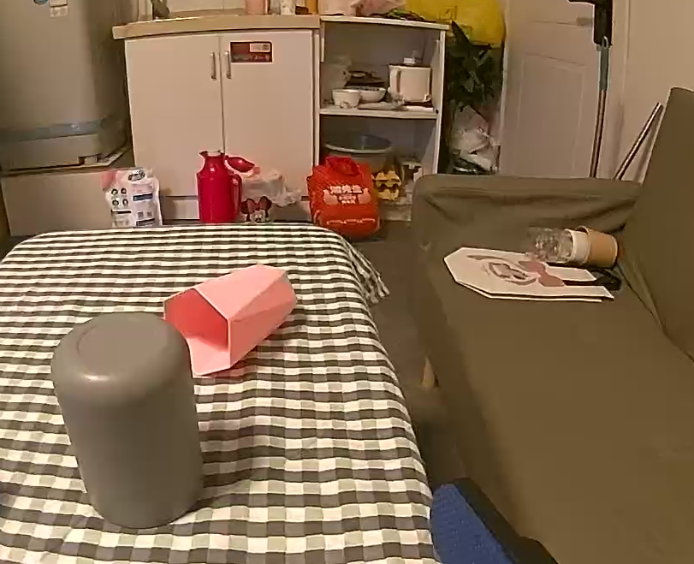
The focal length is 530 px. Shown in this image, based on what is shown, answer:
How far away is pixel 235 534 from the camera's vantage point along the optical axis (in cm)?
25.1

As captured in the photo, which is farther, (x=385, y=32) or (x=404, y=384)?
(x=385, y=32)

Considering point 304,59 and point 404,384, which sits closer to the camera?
point 404,384

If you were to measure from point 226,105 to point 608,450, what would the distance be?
1708 millimetres

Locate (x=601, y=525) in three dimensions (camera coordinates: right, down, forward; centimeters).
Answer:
(31.2, 26.4, 51.5)

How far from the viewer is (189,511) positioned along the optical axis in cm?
26.1

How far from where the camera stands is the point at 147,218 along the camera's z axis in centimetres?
186.4

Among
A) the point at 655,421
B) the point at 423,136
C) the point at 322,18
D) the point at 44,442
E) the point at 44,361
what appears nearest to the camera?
the point at 44,442

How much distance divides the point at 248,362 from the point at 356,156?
5.797 feet

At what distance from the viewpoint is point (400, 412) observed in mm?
359

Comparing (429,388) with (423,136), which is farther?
(423,136)

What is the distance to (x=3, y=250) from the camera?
1.723 m

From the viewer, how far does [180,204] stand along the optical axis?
2005 millimetres

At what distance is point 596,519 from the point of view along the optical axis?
524mm

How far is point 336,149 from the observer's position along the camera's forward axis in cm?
204.6

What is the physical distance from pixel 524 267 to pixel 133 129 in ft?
4.998

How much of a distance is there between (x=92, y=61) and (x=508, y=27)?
168.4cm

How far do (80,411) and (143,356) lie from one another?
40mm

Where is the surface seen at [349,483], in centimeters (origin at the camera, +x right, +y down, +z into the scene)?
(0.5, 11.5, 29.1)

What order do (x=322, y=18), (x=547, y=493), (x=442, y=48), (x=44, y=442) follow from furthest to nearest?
(x=442, y=48) → (x=322, y=18) → (x=547, y=493) → (x=44, y=442)

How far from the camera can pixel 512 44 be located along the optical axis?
2006mm

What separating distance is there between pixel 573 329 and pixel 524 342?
127 mm

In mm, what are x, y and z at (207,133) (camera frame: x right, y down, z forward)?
(-507, -569, 1900)
